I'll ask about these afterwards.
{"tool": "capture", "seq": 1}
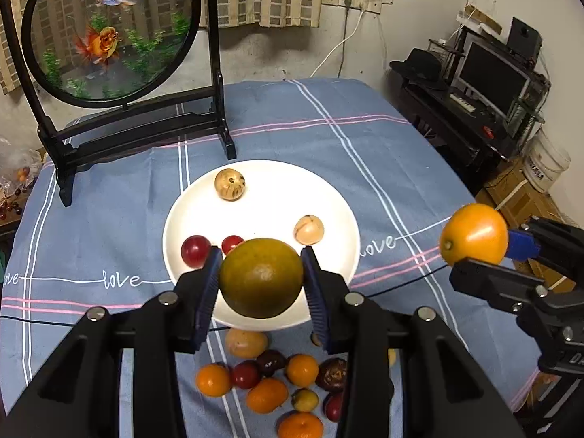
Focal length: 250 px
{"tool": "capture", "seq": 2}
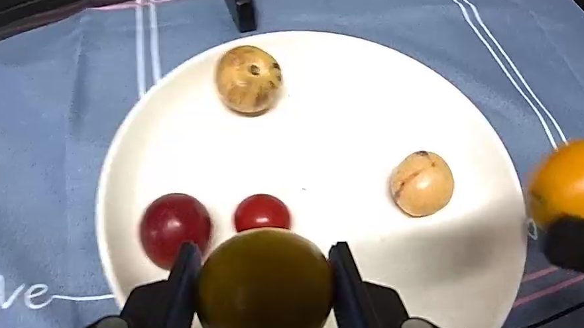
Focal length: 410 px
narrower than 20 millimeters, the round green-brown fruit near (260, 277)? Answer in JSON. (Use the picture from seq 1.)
{"estimate": false}
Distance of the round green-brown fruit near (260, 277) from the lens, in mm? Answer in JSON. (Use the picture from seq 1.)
{"estimate_mm": 96}
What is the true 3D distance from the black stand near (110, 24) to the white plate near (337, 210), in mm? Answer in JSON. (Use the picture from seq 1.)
{"estimate_mm": 441}
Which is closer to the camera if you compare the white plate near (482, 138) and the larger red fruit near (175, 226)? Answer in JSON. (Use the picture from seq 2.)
{"estimate": "larger red fruit"}
